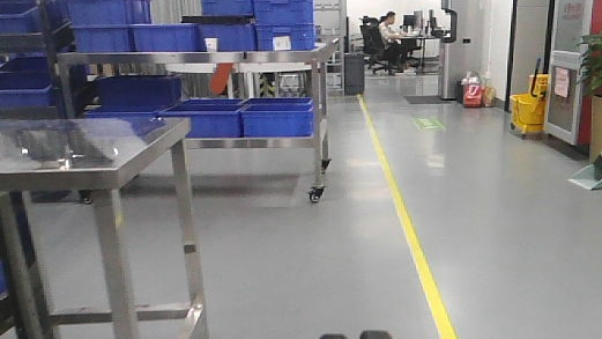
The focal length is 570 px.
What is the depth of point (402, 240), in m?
2.826
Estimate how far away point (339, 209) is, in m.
3.271
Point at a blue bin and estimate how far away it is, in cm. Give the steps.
Position in the image: (273, 10)
Opposite edges: (255, 10), (312, 10)
Size in the image = 312 − 255 = 57 px
True size ≈ 32.2 cm
Depth = focal length × true size / size in the image = 570 × 32.2 / 57 = 322.0 cm
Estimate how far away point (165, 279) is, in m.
2.421
